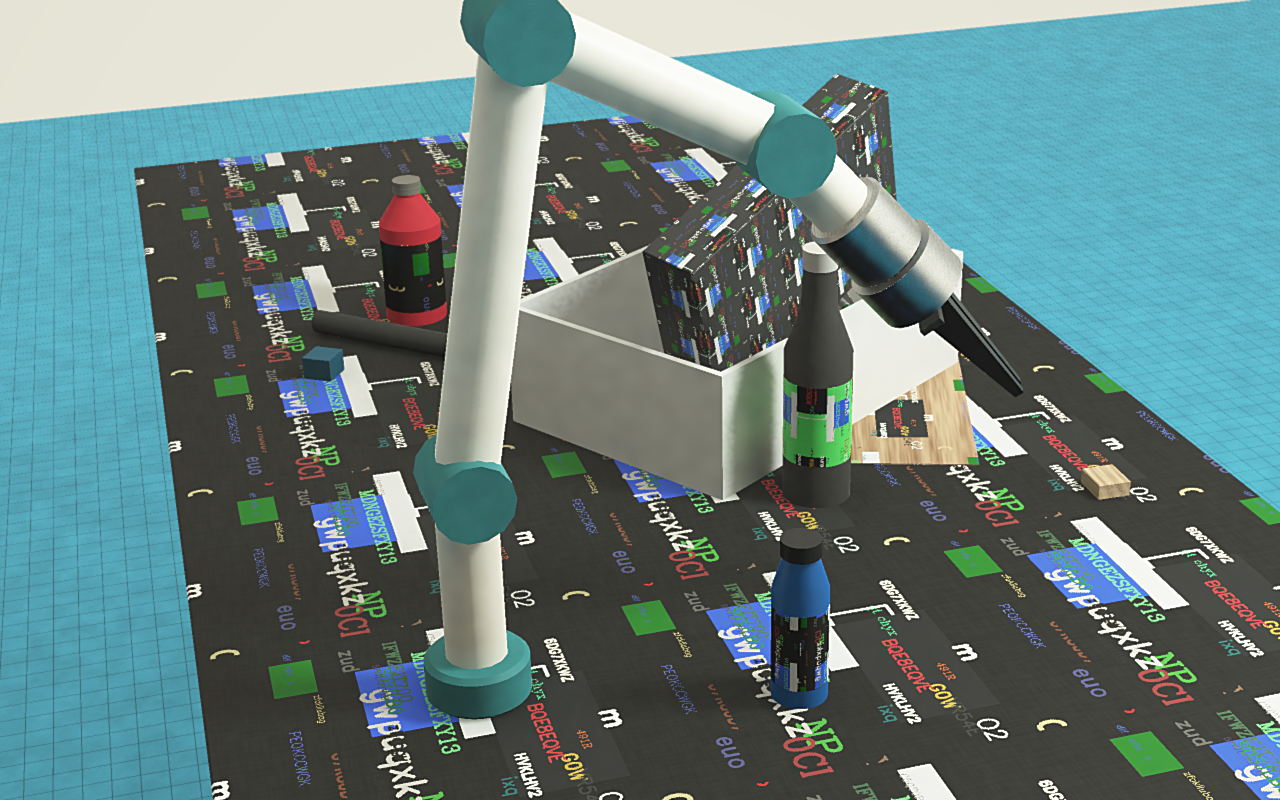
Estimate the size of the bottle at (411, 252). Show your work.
Actual size ≈ 16.4 cm
Endpoints: (405, 175), (417, 325)
Size in pixels = sqrt((417 - 405)^2 + (325 - 175)^2) = 150 px
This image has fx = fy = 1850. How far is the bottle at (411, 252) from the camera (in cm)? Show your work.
Distance = focal length * actual size / size in pixels = 1850 * 16.4 / 150 = 202.3 cm
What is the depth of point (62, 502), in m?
3.50
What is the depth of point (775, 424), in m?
1.67
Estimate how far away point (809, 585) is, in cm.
130.6
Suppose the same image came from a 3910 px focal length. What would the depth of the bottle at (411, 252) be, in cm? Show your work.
Distance = focal length * actual size / size in pixels = 3910 * 16.4 / 150 = 427.5 cm
